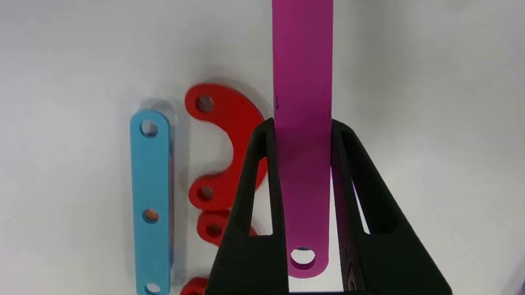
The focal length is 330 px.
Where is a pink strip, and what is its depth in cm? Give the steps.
Pixel: (302, 116)
Edge pixels: (274, 120), (331, 120)
Span in pixels = 331 - 274 = 57 px
True span ≈ 2.0 cm
Depth = focal length × true span / span in pixels = 330 × 2.0 / 57 = 11.6 cm
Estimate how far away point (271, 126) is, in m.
0.12
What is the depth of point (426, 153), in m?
0.18
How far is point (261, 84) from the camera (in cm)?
17.5
